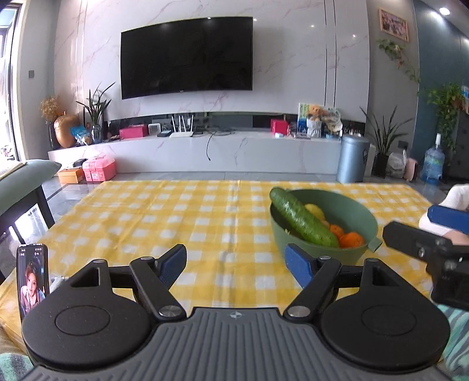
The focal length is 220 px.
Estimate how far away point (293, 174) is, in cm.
182.0
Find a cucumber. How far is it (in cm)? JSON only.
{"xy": [307, 225], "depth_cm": 29.6}
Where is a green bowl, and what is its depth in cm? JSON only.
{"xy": [342, 210], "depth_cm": 41.0}
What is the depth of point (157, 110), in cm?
186.5
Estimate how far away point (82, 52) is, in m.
1.523
